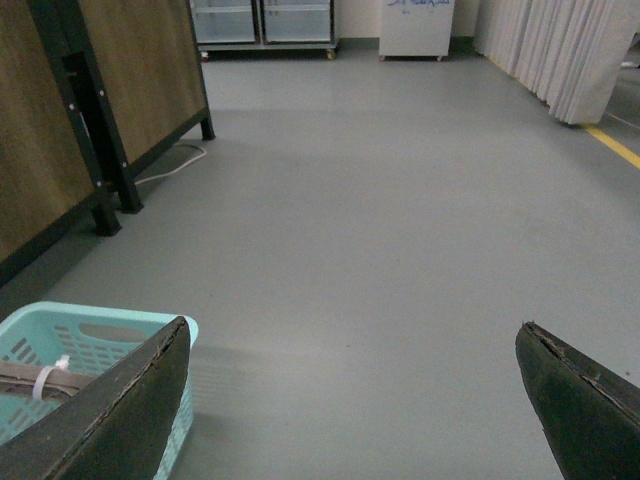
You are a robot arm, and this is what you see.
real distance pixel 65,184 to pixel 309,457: 84.2 centimeters
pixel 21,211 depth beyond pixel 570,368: 76.0 centimeters
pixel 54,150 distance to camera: 91.7 centimeters
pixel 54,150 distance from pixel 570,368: 109.9 centimeters
